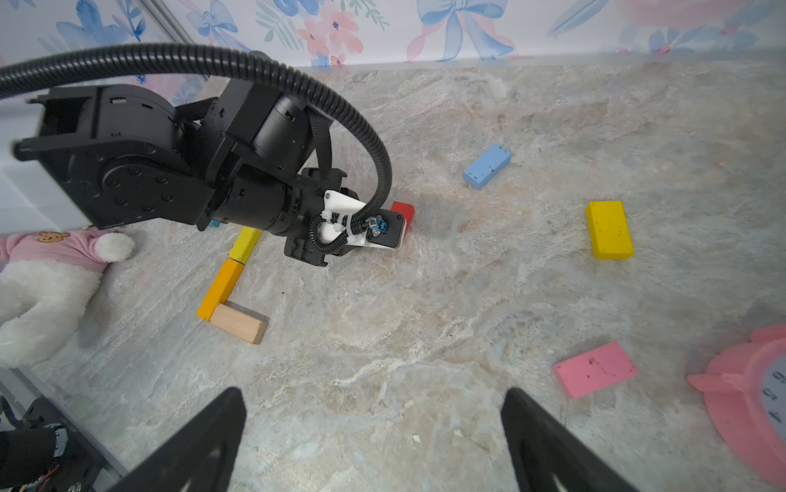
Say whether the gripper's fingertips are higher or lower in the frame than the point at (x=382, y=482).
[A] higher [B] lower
[A] higher
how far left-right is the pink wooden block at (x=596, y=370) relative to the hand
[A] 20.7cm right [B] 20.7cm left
[A] 20.7cm right
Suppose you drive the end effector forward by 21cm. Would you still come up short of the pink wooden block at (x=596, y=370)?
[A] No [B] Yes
[A] No
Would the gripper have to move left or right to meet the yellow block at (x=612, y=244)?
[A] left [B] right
[B] right
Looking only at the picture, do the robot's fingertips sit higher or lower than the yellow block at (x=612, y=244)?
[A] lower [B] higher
[A] lower
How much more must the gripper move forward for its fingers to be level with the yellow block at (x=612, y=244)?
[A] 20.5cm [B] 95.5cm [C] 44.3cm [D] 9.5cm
[A] 20.5cm
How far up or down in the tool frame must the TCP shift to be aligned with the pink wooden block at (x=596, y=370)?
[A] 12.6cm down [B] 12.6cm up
[A] 12.6cm down
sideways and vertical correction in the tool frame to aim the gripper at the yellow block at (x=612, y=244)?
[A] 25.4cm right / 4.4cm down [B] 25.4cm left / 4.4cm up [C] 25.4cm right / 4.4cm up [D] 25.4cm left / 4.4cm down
[A] 25.4cm right / 4.4cm down
